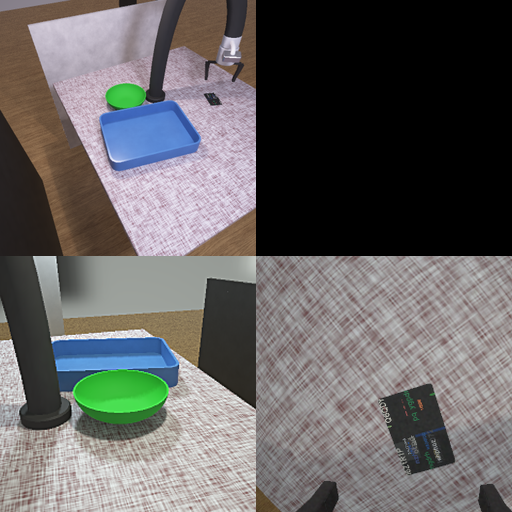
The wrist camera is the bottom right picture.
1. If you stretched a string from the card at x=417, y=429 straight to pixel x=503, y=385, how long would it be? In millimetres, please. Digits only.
94
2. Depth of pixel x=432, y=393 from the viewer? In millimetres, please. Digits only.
226
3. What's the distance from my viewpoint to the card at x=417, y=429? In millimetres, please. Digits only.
234
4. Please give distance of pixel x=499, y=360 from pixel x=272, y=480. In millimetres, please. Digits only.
299
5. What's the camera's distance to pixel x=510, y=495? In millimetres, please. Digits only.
228
